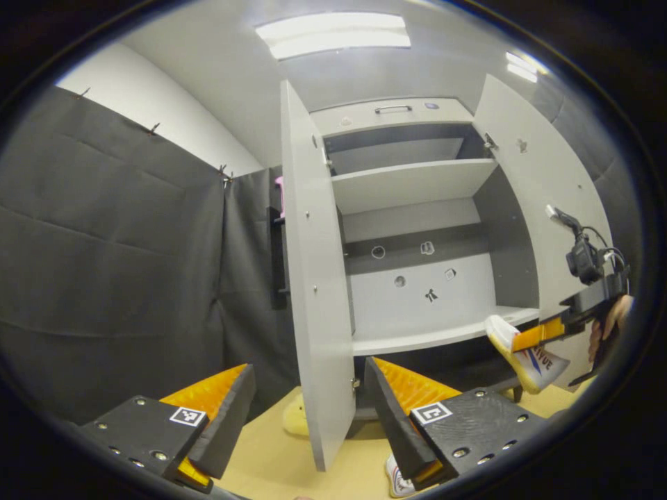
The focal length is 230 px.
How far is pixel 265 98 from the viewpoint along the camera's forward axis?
1.642 m

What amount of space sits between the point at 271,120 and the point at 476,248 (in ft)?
7.665

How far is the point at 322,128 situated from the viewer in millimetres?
590

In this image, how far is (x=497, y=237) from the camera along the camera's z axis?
0.560m

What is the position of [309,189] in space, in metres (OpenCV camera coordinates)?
(-0.032, -0.097, 0.302)

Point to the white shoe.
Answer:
(531, 357)

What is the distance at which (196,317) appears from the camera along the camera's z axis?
0.742 meters

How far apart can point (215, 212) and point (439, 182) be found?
3.114 ft

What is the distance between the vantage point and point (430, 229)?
2.267 feet

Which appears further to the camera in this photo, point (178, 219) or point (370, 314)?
point (178, 219)

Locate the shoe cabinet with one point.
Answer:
(413, 180)

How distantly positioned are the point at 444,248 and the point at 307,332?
1.995 feet

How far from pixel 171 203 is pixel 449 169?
1184 millimetres

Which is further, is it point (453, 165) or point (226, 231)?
point (226, 231)

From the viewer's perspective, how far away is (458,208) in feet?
2.251

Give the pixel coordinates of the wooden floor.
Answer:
[273,464]

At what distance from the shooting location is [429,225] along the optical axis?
0.694 meters

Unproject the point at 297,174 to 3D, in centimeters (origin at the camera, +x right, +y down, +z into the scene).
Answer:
(-4.3, -10.9, 26.5)

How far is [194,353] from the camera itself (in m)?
0.680

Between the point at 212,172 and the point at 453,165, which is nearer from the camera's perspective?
the point at 453,165
